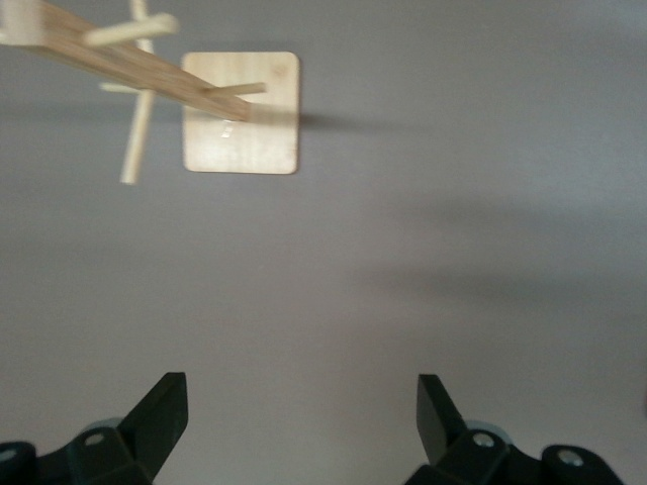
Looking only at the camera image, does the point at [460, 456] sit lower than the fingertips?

Yes.

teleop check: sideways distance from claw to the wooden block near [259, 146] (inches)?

Left by 3.3 inches.

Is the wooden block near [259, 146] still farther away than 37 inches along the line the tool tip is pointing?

No.

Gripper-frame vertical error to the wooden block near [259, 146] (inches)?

Up by 6.7 inches.

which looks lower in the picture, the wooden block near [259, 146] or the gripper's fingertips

The gripper's fingertips.

